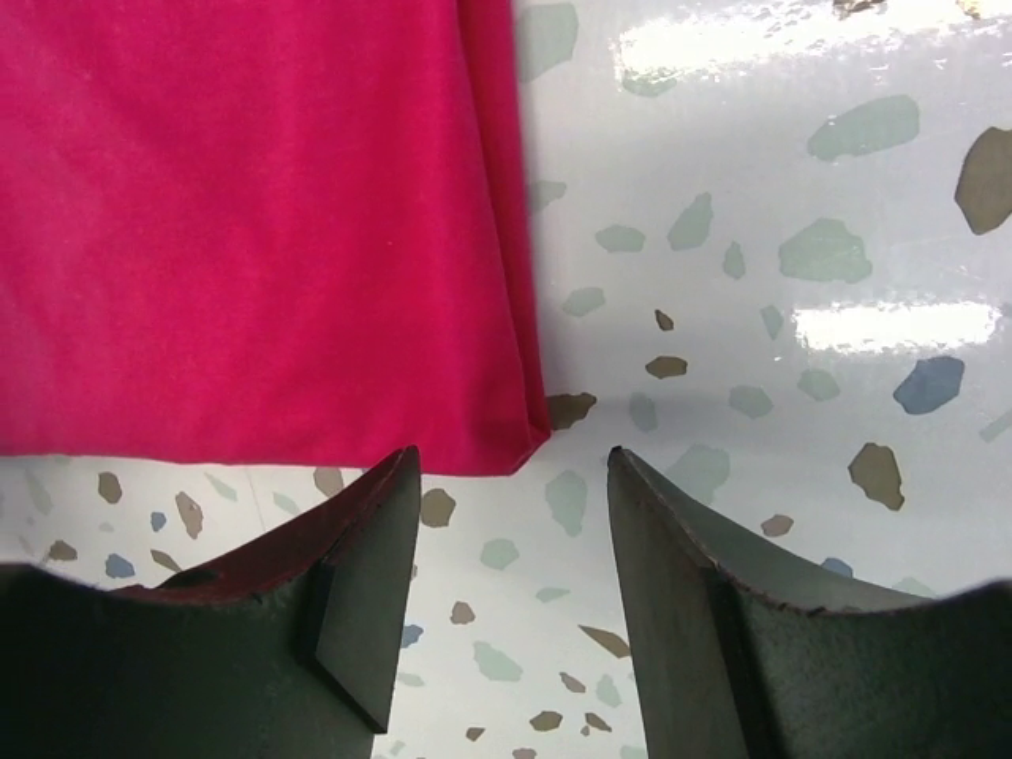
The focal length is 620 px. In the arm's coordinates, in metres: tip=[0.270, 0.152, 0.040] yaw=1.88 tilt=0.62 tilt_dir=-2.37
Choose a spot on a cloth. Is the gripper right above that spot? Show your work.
Cloth: at (264, 245)
Spot straight below the gripper: (540, 427)
Offset right in the image ≈ -0.074 m
Offset up in the image ≈ 0.048 m
Image right, in the arm's axes = (cos(yaw), sin(yaw)) = (cos(1.88), sin(1.88)) = (-0.304, 0.953)
Image up, in the arm's axes = (-sin(yaw), cos(yaw)) = (-0.953, -0.304)
Move = offset right × image right + offset up × image up = -0.074 × (-0.304, 0.953) + 0.048 × (-0.953, -0.304) = (-0.023, -0.085) m
Target = tip + move = (0.270, 0.152) + (-0.023, -0.085) = (0.247, 0.067) m
Distance to move = √((-0.023)² + (-0.085)²) = 0.088 m
Lined up (within 0.02 m)? 0.088 ≥ 0.02, so no
